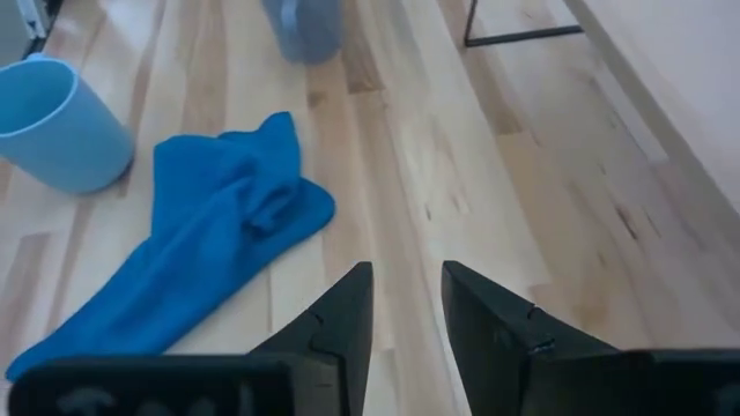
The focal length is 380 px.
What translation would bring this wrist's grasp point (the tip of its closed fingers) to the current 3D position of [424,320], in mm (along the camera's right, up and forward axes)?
(30, -65, 175)

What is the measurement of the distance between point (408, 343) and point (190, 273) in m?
0.175

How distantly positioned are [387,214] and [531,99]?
20.3 centimetres

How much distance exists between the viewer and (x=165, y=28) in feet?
1.579

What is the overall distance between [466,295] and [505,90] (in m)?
0.370

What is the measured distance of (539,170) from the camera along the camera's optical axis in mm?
347

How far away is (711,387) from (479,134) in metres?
0.356

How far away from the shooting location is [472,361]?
0.082m

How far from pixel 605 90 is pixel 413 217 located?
10.19 inches

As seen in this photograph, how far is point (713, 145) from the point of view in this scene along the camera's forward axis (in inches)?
6.81

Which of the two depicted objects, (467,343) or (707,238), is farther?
(707,238)

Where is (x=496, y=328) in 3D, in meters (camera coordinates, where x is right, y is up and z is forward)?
(0.023, -0.022, 0.068)

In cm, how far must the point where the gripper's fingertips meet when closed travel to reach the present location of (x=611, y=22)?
21.6

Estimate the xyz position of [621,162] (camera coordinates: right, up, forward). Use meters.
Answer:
(0.234, 0.045, 0.349)

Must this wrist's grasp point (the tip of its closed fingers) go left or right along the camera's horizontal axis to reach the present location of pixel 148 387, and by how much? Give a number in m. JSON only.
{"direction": "left", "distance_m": 0.032}

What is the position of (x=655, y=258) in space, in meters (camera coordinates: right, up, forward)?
(0.230, -0.039, 0.301)

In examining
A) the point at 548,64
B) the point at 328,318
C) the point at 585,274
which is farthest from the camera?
the point at 548,64

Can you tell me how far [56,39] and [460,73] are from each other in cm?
51.3

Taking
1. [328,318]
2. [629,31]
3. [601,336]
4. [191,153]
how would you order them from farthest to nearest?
[191,153]
[601,336]
[629,31]
[328,318]

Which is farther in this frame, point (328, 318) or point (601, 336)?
point (601, 336)

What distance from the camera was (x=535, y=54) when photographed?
426mm

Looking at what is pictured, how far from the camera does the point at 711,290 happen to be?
11.27 inches

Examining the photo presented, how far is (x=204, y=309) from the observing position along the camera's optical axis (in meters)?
0.281

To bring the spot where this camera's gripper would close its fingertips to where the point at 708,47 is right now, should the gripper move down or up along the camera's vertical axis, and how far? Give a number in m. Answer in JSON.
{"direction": "up", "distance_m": 0.108}

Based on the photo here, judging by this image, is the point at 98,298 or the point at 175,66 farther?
the point at 175,66

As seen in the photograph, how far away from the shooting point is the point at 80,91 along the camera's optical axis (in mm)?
298

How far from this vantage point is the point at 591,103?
0.387 m
